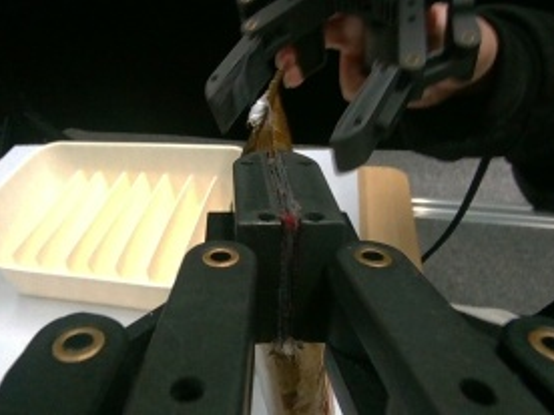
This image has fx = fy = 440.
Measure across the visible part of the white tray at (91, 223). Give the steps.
Real size ≈ 16.2 cm
Edges: (102, 304), (107, 144)
Size in pixels = √((107 - 102)² + (304 - 144)²) = 160 px
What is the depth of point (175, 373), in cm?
5.0
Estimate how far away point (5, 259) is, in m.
0.395
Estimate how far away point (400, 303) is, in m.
0.062
